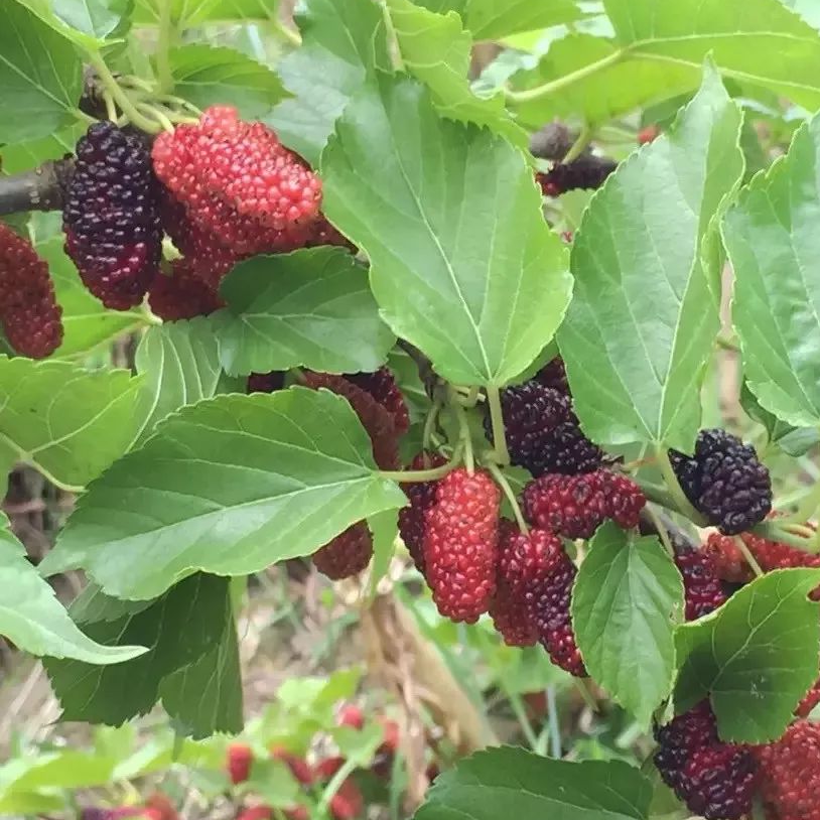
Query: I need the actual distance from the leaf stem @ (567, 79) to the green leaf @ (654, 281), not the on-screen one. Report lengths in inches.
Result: 3.3
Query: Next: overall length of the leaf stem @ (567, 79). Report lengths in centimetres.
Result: 2.7
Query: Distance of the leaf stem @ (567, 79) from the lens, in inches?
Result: 12.9
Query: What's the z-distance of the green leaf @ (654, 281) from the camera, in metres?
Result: 0.261
